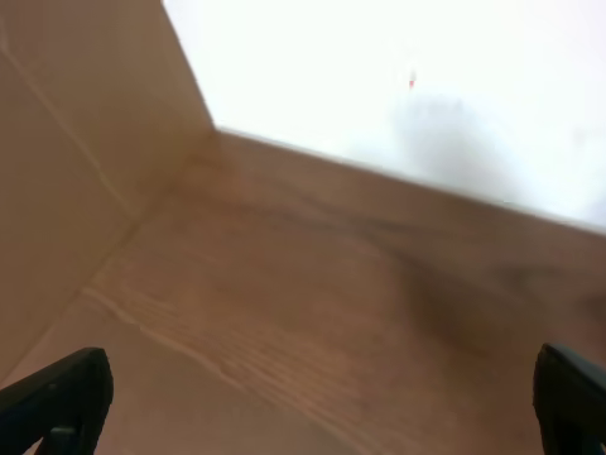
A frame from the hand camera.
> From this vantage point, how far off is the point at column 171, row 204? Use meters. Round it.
Somewhere near 0.65 m.
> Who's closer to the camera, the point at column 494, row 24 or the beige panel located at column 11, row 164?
The point at column 494, row 24 is nearer the lens.
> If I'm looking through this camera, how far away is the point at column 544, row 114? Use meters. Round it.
About 0.43 m.
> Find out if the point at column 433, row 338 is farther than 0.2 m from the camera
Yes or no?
yes
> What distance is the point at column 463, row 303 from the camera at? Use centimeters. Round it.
Close to 48 cm.
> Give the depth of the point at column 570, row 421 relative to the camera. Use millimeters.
74 mm, roughly.
